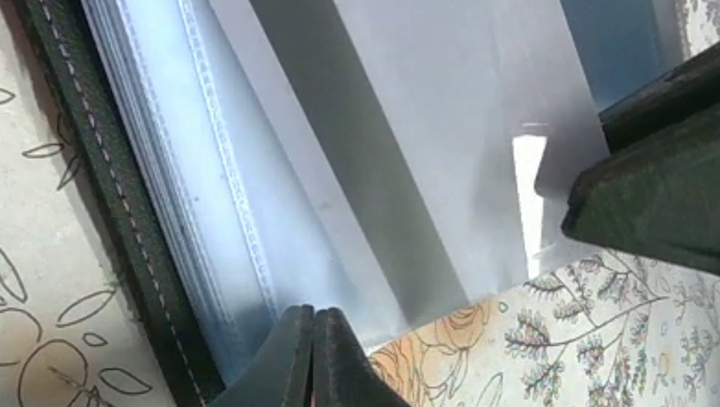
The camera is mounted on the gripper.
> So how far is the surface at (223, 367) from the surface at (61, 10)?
~6.7 cm.
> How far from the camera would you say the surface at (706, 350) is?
~34.4 cm.
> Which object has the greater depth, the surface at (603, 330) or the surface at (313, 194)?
The surface at (603, 330).
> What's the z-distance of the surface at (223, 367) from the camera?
~14.1 cm.
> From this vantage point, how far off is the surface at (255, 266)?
~14.0 cm.
